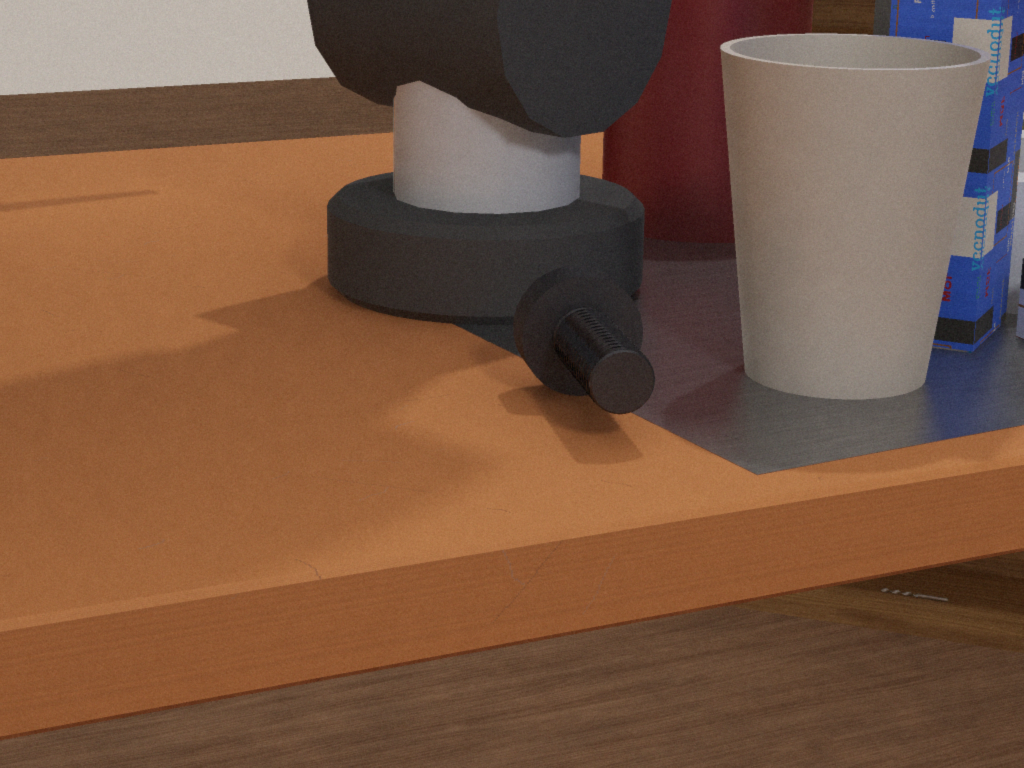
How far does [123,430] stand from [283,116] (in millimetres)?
4325

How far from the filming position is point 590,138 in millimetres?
1077

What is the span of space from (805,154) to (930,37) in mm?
88

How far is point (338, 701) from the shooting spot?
1.86 m

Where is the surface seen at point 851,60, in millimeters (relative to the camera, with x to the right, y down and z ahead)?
(111, -106, 677)

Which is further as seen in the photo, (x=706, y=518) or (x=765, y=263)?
(x=765, y=263)

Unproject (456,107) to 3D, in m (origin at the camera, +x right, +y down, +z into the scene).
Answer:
(-0.019, -0.096, 0.720)

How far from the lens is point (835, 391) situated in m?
0.64

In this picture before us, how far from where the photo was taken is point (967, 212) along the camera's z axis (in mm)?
682

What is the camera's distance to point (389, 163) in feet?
3.29

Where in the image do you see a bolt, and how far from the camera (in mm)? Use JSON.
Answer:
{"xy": [584, 338], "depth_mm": 607}

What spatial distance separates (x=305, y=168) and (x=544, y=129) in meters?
0.30

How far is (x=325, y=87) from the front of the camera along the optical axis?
17.362 ft

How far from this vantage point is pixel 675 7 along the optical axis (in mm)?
823

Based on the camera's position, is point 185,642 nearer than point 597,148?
Yes

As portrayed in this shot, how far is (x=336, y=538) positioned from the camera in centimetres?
52.2

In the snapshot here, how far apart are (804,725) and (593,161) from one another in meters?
0.94
